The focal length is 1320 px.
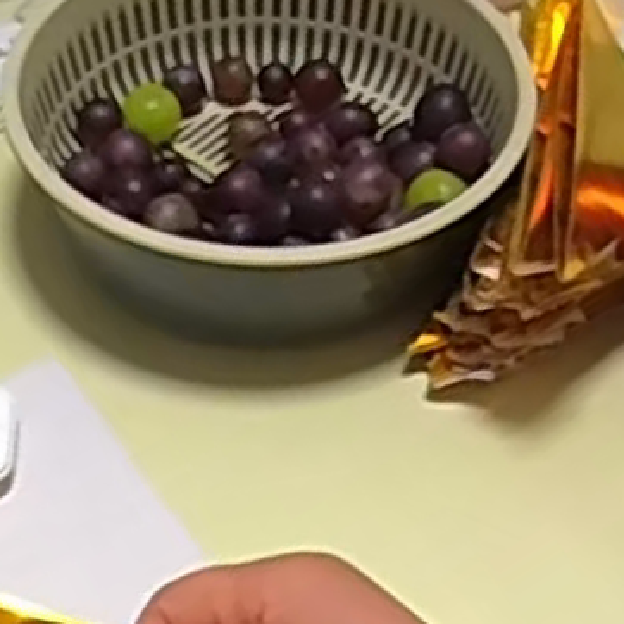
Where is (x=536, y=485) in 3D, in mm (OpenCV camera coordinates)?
(90, 69, 533)

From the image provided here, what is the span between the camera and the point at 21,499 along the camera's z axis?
516 millimetres

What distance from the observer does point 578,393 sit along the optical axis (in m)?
0.550

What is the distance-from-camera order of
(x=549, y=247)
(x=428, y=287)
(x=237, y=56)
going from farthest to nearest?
(x=237, y=56) → (x=428, y=287) → (x=549, y=247)

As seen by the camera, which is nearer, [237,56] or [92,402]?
[92,402]

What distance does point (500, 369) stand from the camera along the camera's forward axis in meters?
0.549

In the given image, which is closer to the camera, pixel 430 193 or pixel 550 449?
pixel 550 449

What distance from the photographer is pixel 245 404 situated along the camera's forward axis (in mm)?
555

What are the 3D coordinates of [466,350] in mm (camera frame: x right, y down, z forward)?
(63, 16, 548)

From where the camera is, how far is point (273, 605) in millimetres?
400

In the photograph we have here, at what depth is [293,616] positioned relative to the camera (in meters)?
0.395

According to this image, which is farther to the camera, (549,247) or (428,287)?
(428,287)

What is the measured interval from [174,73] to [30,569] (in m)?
0.272

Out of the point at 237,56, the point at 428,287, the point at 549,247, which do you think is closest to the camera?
the point at 549,247

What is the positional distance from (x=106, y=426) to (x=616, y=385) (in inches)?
8.28

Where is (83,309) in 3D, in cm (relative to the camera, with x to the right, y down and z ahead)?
(-9.9, -0.1, 56.8)

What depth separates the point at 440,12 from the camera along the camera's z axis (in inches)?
24.94

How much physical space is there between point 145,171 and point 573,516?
249mm

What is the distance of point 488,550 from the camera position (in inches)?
20.59

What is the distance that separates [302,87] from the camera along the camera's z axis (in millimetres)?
667

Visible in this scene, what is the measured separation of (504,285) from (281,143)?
0.158m

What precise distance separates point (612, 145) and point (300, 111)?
150 mm

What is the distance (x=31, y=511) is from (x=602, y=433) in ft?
0.760
